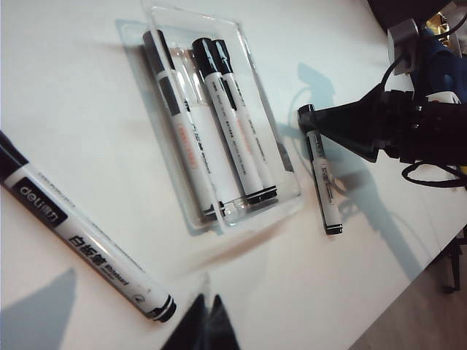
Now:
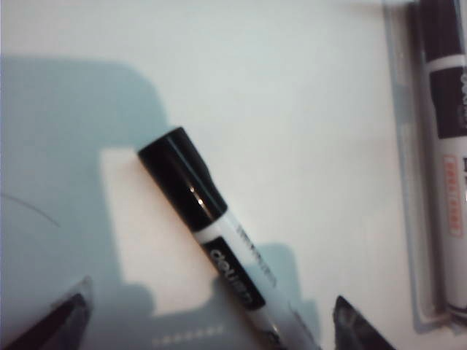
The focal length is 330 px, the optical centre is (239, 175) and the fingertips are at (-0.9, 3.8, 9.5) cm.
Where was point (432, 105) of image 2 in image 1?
[164, 98]
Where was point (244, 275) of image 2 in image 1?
[48, 200]
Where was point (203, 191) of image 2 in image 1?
[6, 150]
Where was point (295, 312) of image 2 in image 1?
[93, 223]
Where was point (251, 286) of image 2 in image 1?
[55, 207]
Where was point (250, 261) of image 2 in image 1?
[51, 192]
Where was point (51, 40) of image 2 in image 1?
out of view
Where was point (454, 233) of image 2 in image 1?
[192, 167]
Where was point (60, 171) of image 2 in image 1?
out of view
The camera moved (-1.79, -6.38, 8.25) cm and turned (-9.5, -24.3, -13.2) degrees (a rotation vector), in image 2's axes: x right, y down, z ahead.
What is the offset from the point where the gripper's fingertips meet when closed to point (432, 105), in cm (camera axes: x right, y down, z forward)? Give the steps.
In image 1: (164, 98)
Lens distortion: small
Corrected for the turn = (164, 98) rotated by (9.5, 24.3, 13.2) degrees = (333, 37)
Parallax in x = 333 - 432 = -99 px
Pixels from centre = 333 - 239 = 94 px
Depth = (focal length * move right - pixels from centre * move ahead) / parallax = (330 * (-1.79) - 94 * 8.25) / (-99) = (-590.7 - 775.5) / (-99) = -1366.2 / (-99) = 13.8 cm
Right of the camera = (x - centre x) * depth / focal length = (432 - 239) * 13.8 / 330 = 8.1 cm
Down from the camera = (y - centre y) * depth / focal length = (105 - 175) * 13.8 / 330 = -2.9 cm
Offset = (right, down, depth) - fingertips = (8.1, -2.9, 13.8) - (-0.9, 3.8, 9.5) = (9.0, -6.7, 4.3) cm
If I closed now, would that point be between the fingertips? no
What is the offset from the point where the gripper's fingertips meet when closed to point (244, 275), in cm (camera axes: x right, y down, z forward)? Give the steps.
In image 1: (48, 200)
Lens distortion: small
Corrected for the turn = (48, 200) rotated by (9.5, 24.3, 13.2) degrees = (209, 121)
Parallax in y = 121 - 275 = -154 px
Pixels from centre = 121 - 175 = -54 px
Depth = (focal length * move down - pixels from centre * move ahead) / parallax = (330 * (-6.38) - (-54) * 8.25) / (-154) = (-2105.4 - (-445.5)) / (-154) = -1659.9 / (-154) = 10.8 cm
Right of the camera = (x - centre x) * depth / focal length = (244 - 239) * 10.8 / 330 = 0.2 cm
Down from the camera = (y - centre y) * depth / focal length = (275 - 175) * 10.8 / 330 = 3.3 cm
Offset = (right, down, depth) - fingertips = (0.2, 3.3, 10.8) - (-0.9, 3.8, 9.5) = (1.1, -0.5, 1.3) cm
If I closed now, would that point be between the fingertips? maybe
